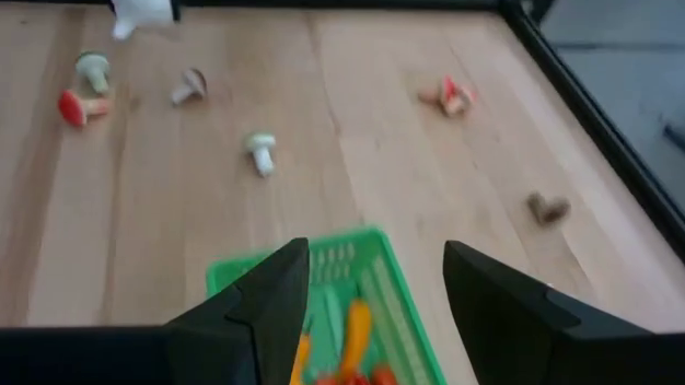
**Tell me how far into the scene the green basket seen at (x=343, y=257) sits, measured from the camera.**
roughly 24.3 cm

**please estimate depth for the surface at (x=656, y=146)**
roughly 178.3 cm

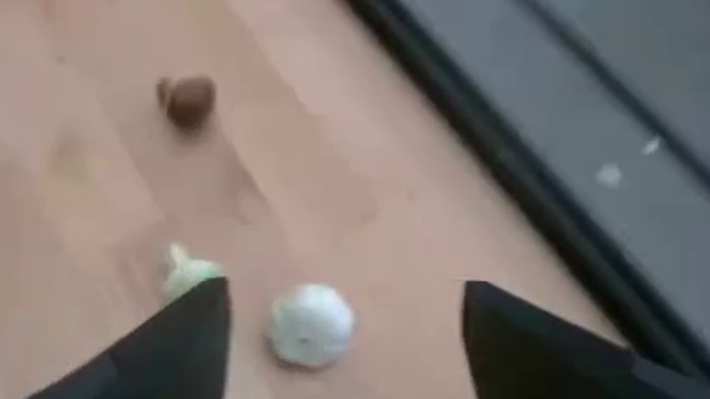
**Tell me how far into the scene the white bulb seen at (x=308, y=324) sits, measured from the camera.**
roughly 22.7 cm

**please estimate depth for the surface at (x=166, y=37)**
roughly 31.5 cm

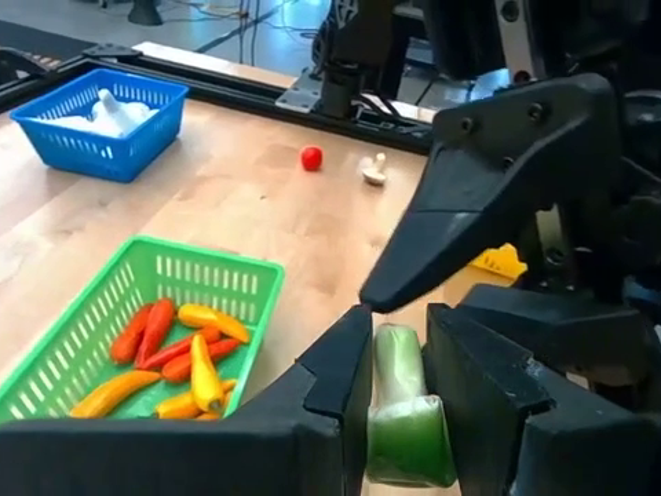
**Tell me how far into the scene the surface at (x=154, y=200) sits, measured from the camera.**
roughly 45.2 cm

**please estimate depth for the surface at (x=595, y=347)**
roughly 13.4 cm

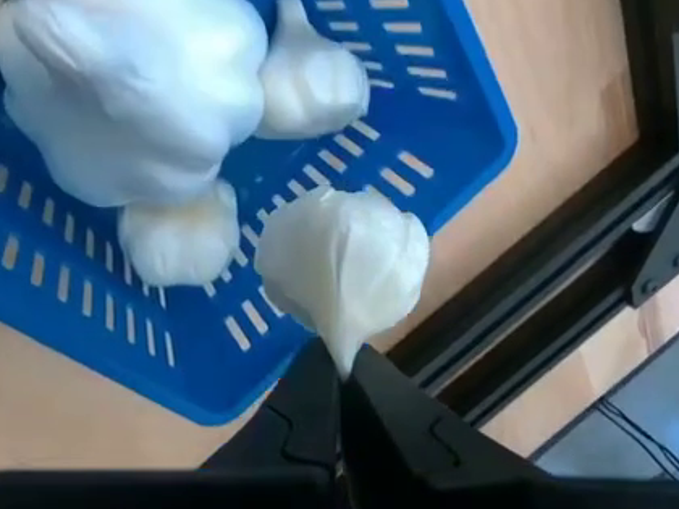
**Tell me how far into the scene the surface at (x=569, y=403) sits, measured from the camera.**
roughly 34.6 cm

**please estimate depth for the surface at (x=542, y=149)**
roughly 22.8 cm

